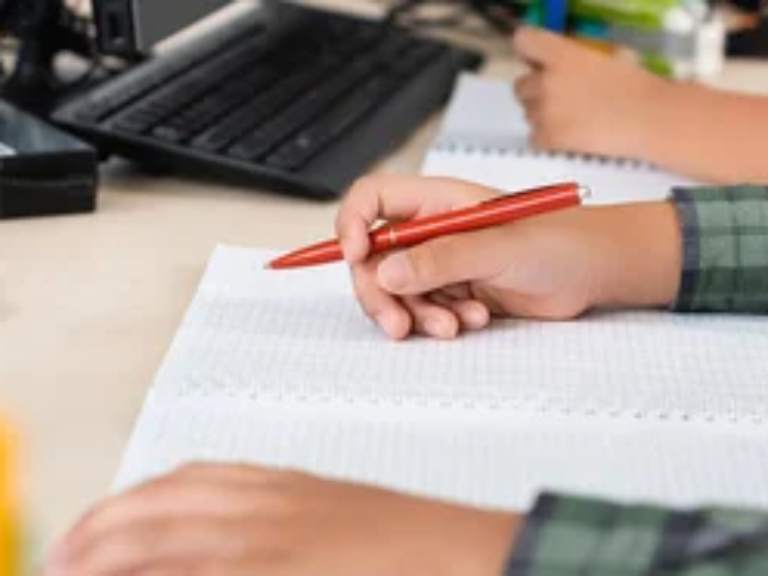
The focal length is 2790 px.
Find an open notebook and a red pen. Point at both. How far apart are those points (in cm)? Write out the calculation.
Open notebook: at (549, 397), depth ~ 94.6 cm
Red pen: at (447, 224), depth ~ 103.2 cm
Difference across the image ~ 7.1 cm
Depth difference = 103.2 - 94.6 = 8.6 cm
Distance = sqrt(difference across the image**2 + depth difference**2) = sqrt(7.1**2 + 8.6**2) = 11.2 cm
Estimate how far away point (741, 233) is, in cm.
106.1
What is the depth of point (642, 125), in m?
1.289
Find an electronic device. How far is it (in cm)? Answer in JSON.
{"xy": [4, 159], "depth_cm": 113.2}
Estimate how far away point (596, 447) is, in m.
0.910
